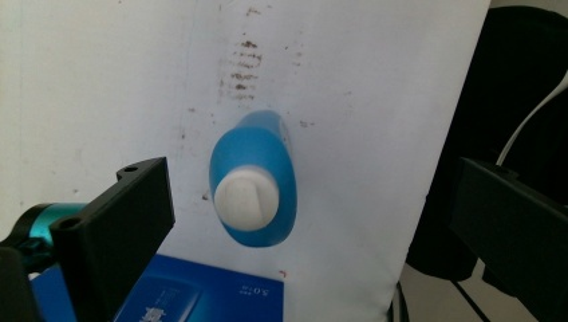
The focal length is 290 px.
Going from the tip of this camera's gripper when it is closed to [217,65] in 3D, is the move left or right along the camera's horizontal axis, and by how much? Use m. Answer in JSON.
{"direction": "left", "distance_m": 0.082}

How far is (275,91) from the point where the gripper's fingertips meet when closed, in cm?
22.6

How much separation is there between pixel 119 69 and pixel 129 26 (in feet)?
0.153

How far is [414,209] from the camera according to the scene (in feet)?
1.151

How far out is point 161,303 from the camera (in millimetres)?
294

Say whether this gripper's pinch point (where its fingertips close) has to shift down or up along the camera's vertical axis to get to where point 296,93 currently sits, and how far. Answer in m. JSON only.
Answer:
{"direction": "up", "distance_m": 0.077}

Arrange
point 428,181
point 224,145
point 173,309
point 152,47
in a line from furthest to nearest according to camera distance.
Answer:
point 428,181, point 152,47, point 173,309, point 224,145

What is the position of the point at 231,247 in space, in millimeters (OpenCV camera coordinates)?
(-66, 107, 361)

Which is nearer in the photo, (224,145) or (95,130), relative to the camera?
(224,145)

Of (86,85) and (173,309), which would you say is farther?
(86,85)

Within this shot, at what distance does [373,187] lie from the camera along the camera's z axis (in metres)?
0.345

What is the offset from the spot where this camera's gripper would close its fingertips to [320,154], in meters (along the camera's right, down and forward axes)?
(0.032, -0.009, 0.225)

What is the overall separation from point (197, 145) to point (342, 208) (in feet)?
0.611

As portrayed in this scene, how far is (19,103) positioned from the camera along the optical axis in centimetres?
32.6

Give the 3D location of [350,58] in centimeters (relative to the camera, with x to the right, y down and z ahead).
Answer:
(7.2, -11.1, 31.5)

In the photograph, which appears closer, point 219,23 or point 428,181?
point 219,23

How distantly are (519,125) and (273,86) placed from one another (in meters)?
0.356

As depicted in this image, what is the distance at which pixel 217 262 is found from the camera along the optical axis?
0.365m

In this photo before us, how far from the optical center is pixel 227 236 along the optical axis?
0.358m

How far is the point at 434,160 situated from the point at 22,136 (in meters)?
0.480

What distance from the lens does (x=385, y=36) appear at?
1.017 ft

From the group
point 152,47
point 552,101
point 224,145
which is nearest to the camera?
point 224,145

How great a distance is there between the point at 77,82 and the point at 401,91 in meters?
0.361

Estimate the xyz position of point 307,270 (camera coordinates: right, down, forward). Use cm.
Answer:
(2.9, 13.8, 36.8)

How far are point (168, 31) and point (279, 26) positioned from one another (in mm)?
119

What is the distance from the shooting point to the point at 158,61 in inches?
12.44

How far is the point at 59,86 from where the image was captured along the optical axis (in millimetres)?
322
